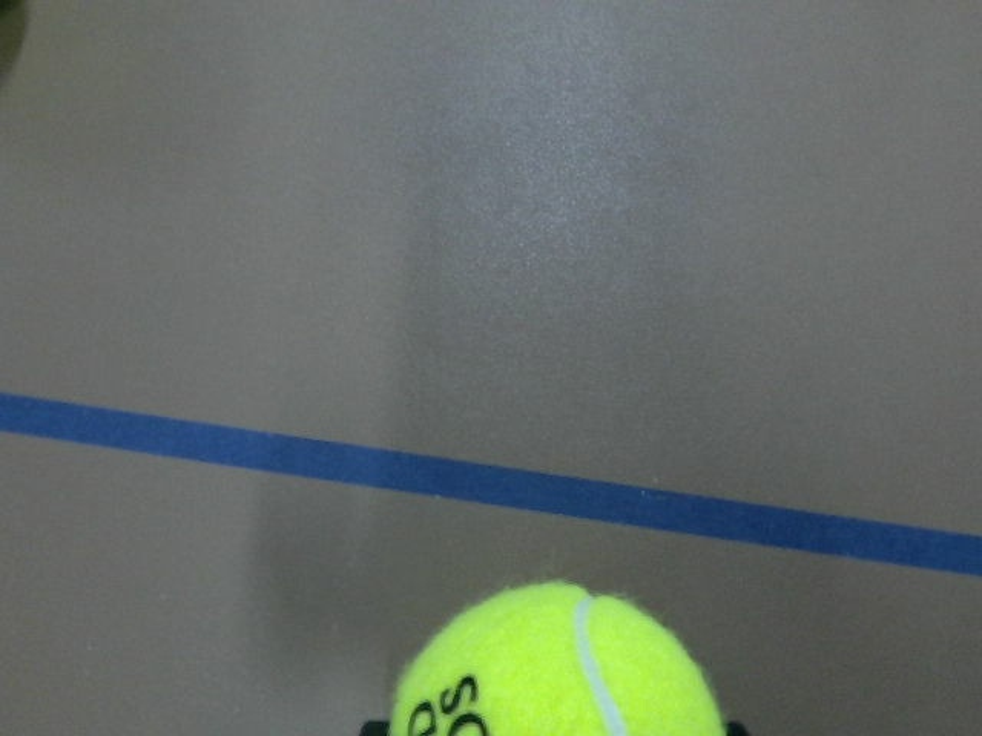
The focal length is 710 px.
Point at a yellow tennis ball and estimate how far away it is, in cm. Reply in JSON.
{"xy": [550, 658], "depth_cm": 12.9}
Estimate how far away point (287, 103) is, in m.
0.208
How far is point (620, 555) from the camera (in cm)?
18.2
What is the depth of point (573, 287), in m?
0.197
